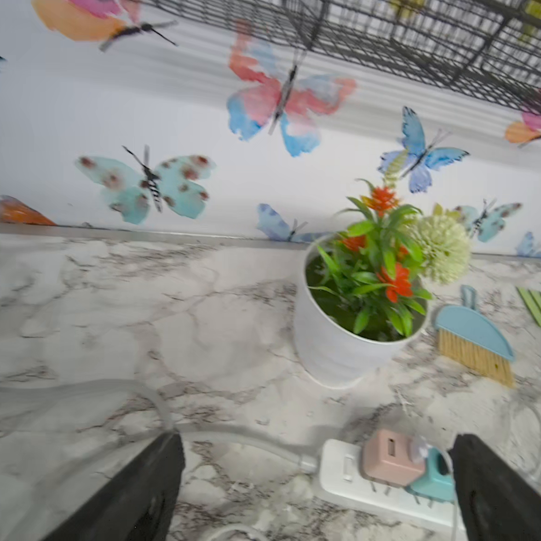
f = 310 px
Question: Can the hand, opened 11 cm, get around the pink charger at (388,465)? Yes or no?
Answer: Yes.

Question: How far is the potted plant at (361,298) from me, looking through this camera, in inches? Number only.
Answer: 10.1

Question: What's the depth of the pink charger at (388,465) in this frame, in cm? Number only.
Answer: 24.9

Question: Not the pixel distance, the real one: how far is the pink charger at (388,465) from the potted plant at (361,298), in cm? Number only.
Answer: 12.7

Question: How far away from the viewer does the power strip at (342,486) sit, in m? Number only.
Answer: 0.267

